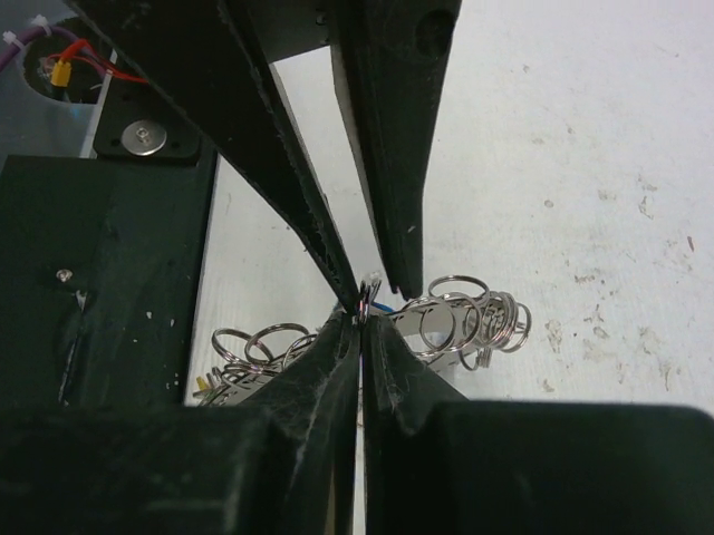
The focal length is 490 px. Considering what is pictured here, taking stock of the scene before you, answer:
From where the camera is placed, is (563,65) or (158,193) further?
(563,65)

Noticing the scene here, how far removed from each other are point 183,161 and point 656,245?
345mm

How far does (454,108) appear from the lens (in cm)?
38.5

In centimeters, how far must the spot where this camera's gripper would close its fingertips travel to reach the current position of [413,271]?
2.8

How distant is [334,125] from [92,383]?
9.32 inches

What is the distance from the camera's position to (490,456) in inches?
1.24

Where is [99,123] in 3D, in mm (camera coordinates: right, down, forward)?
(-181, -102, 342)

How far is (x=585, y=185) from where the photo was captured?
36.5 cm

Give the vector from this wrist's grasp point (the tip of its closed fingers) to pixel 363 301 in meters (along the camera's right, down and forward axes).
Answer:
(0.001, -0.008, -0.005)

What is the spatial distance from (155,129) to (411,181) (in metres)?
0.289

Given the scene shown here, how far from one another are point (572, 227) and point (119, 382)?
0.314m

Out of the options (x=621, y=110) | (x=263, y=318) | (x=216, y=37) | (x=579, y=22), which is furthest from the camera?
(x=579, y=22)

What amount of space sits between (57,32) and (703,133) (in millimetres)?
532

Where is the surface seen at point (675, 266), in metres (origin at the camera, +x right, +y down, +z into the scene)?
(0.230, 0.000, 0.341)

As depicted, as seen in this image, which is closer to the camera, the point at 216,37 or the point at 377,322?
the point at 216,37

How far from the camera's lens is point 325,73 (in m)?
0.389

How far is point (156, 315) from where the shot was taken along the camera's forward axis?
0.294m

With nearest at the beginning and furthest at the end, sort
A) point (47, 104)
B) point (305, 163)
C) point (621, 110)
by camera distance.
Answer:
point (305, 163) < point (47, 104) < point (621, 110)

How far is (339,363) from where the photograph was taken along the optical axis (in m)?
0.104

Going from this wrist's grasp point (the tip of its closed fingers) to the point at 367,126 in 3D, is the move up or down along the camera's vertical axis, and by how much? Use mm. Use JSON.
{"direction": "up", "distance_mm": 47}

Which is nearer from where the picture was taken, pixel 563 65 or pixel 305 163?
pixel 305 163

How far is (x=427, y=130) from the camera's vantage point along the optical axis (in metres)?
0.104

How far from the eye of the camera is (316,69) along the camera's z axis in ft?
1.279

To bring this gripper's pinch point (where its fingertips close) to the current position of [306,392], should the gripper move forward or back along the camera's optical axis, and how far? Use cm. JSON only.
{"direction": "back", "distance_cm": 6.3}

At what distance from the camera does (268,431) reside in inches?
1.59

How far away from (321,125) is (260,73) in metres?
0.289

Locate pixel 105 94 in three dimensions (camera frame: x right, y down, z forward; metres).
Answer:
(-0.184, -0.127, 0.356)
